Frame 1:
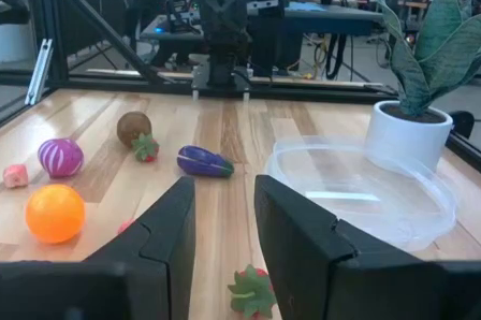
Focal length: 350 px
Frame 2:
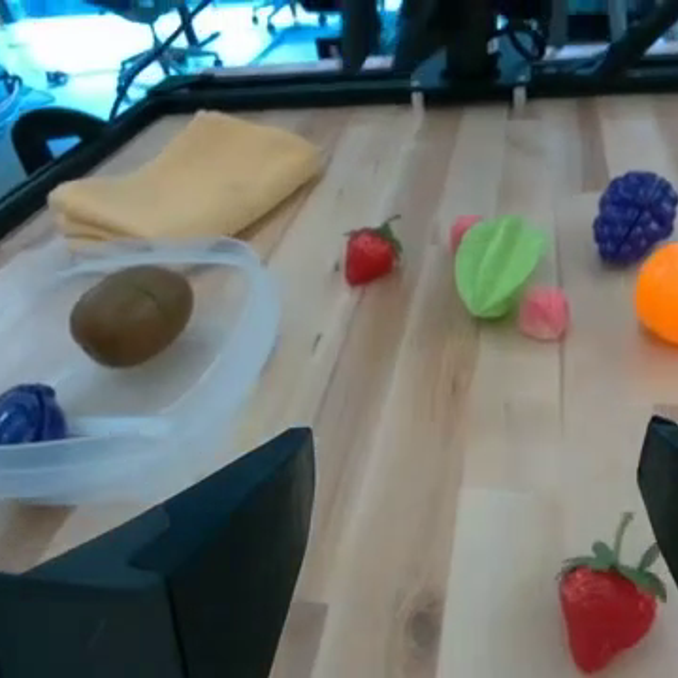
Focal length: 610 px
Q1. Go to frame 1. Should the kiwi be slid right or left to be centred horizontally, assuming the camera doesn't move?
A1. right

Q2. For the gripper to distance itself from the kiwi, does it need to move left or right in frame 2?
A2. right

